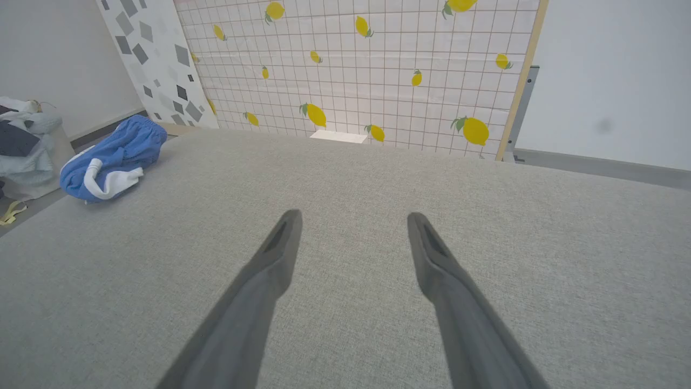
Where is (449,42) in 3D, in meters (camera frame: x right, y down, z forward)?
(0.282, -0.415, 0.727)

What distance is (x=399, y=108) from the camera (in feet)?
2.918

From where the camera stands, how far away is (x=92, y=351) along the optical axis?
225 millimetres

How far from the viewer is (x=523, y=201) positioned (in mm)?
322

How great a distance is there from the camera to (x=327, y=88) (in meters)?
0.945

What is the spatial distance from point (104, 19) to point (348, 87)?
1228mm

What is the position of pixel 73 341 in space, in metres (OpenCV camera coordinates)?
(-0.255, 0.137, 0.234)

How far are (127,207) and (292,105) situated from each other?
2.546 feet

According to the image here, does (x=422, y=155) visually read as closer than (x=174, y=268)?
No

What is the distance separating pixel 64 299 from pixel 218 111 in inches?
43.69

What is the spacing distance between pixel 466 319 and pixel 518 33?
2.740ft

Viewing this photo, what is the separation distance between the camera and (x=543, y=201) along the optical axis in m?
0.321

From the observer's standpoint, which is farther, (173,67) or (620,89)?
(173,67)

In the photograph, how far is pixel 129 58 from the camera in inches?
49.41

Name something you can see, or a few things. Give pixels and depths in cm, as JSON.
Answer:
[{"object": "garment", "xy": [110, 159], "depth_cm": 39.0}]

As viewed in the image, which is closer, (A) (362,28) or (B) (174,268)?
(B) (174,268)

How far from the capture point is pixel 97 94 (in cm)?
151.9

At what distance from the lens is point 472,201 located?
32.5cm
